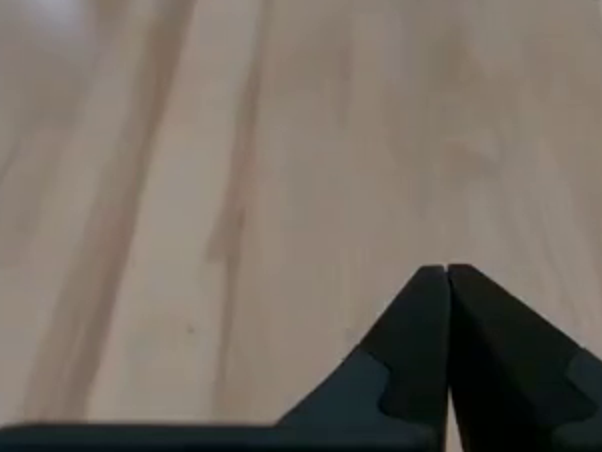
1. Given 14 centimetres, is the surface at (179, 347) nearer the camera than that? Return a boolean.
false
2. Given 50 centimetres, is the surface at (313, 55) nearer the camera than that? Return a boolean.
true
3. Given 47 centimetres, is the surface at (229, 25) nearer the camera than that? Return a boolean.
true
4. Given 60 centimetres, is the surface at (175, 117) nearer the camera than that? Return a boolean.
true
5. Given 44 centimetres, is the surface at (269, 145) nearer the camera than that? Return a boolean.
true
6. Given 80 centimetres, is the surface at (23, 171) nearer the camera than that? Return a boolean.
true
